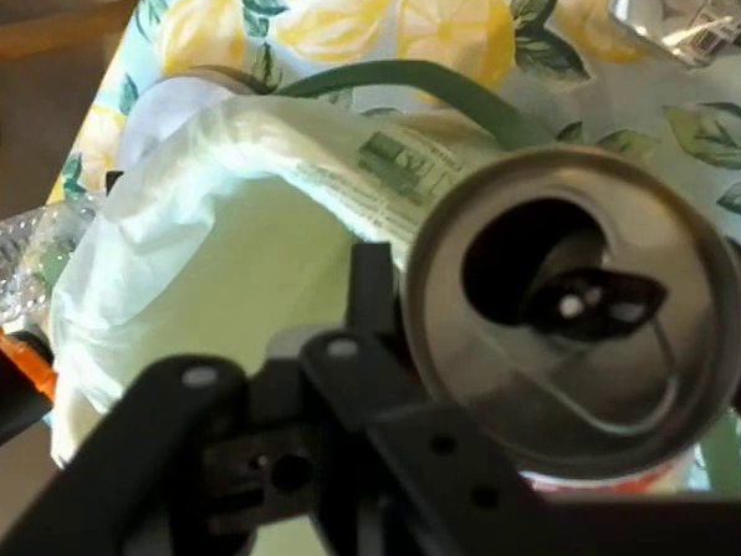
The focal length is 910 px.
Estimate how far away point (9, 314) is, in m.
0.591
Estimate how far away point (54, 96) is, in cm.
174.8
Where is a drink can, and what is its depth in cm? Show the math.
Pixel: (562, 238)
Edge pixels: (445, 198), (708, 430)
Apparent span = √((708 - 445)² + (430 - 198)²) = 351 px
Real span ≈ 5.2 cm
Depth = focal length · real span / apparent span = 910 · 5.2 / 351 = 13.5 cm
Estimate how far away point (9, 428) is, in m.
0.702
